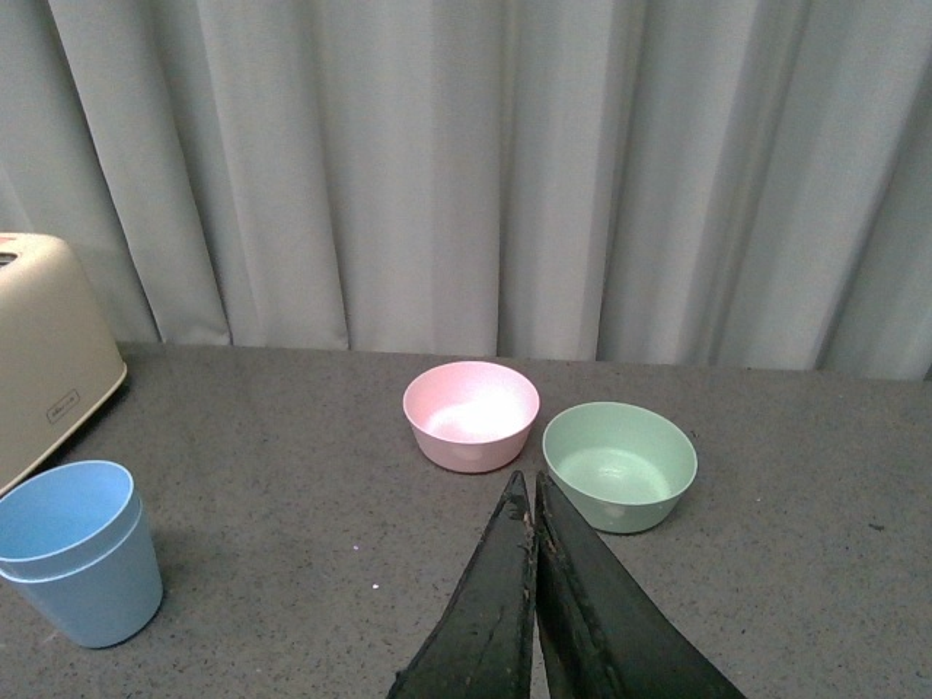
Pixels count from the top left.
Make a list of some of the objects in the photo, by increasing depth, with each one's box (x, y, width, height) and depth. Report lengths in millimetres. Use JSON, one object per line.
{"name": "light blue cup", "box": [0, 460, 163, 188], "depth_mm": 312}
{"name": "green bowl", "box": [543, 402, 155, 131], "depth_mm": 499}
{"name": "beige toaster", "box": [0, 233, 127, 264], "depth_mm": 512}
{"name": "gray curtain", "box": [0, 0, 932, 379], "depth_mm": 551}
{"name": "pink bowl", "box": [403, 361, 137, 112], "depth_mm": 559}

